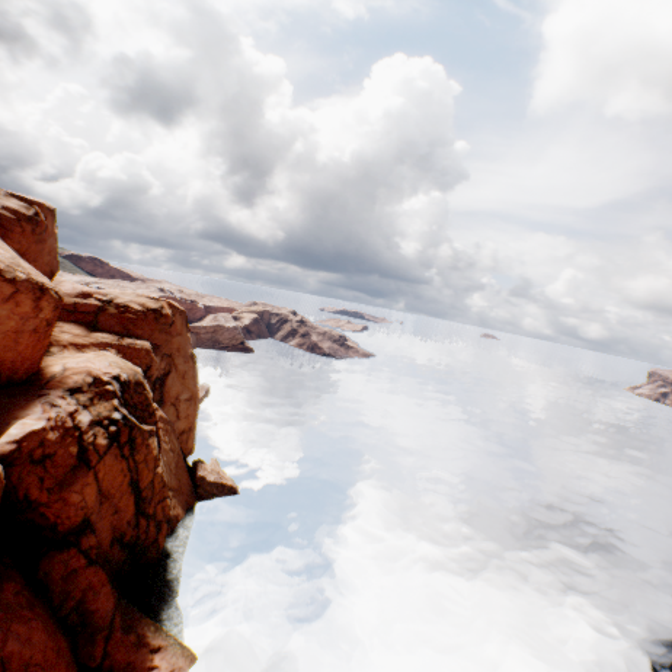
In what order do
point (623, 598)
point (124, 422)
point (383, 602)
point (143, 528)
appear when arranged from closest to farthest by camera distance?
1. point (124, 422)
2. point (143, 528)
3. point (383, 602)
4. point (623, 598)

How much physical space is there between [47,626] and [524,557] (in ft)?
149

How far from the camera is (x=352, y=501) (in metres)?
58.6

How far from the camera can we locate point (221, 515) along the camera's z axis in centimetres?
4988

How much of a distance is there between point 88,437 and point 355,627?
81.5 feet

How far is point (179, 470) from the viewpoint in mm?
50831

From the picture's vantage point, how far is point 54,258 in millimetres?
44909

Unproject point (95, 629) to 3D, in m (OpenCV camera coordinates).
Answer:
(-14.48, 17.44, 29.61)

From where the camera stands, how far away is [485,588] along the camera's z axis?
152ft

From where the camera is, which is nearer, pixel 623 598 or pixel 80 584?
pixel 80 584

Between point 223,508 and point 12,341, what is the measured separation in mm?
27725

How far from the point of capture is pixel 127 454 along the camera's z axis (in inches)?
1400

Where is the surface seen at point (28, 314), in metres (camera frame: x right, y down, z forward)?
(-22.56, -1.64, 33.93)

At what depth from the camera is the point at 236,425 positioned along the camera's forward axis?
250ft

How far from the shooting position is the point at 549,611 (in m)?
44.9

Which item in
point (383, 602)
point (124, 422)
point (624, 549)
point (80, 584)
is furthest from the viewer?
point (624, 549)

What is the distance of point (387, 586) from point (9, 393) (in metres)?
34.7

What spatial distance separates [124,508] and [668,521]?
74683 mm

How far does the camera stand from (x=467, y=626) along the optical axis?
40945 millimetres

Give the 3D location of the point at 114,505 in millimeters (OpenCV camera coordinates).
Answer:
(-15931, 11992, 34539)

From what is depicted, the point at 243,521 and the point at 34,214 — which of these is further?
the point at 243,521

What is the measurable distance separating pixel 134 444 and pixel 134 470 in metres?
1.97

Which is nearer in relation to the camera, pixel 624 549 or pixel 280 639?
pixel 280 639
